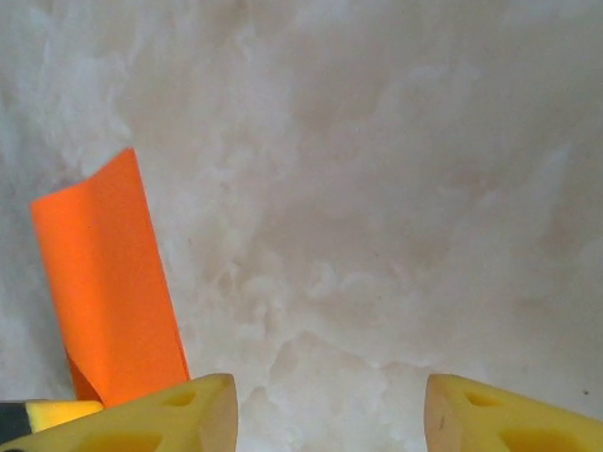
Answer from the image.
Pixel (256, 34) — depth? Answer in a sentence.
=> Pixel (256, 34) appears at a camera distance of 14.8 cm.
Assess if pixel (173, 325) is at a larger distance from the camera than pixel (103, 267). (Y/N)
=> N
Estimate depth: pixel (524, 370). Answer in a sentence.
=> The distance between the lens and pixel (524, 370) is 10.5 cm.
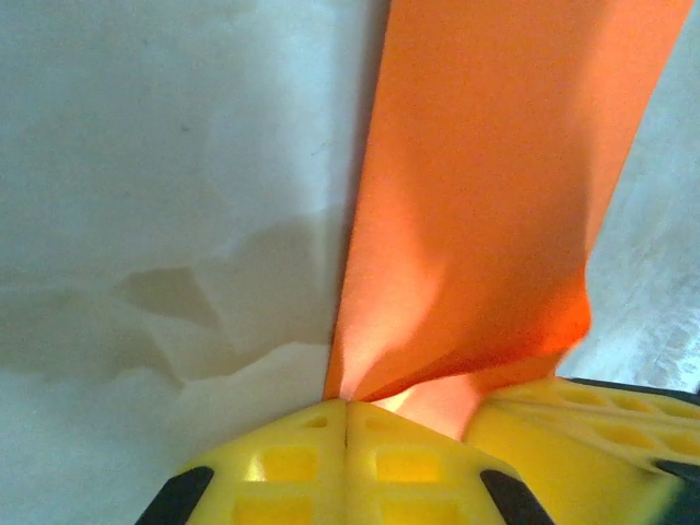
Pixel (695, 205) — depth? Answer in a sentence.
=> Pixel (695, 205) appears at a camera distance of 17.9 cm.
Estimate depth: pixel (463, 179). Answer in a sentence.
=> The distance between the lens and pixel (463, 179) is 8.7 cm.
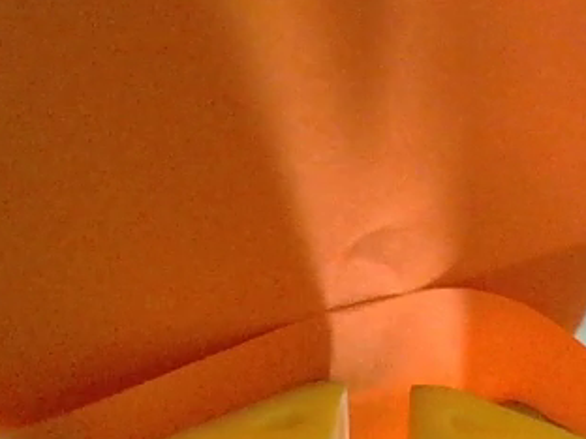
Pixel (427, 276) — depth? Answer in a sentence.
=> Pixel (427, 276) appears at a camera distance of 9.2 cm.
Estimate depth: pixel (312, 134). Answer in a sentence.
=> The distance between the lens and pixel (312, 134) is 6.9 cm.
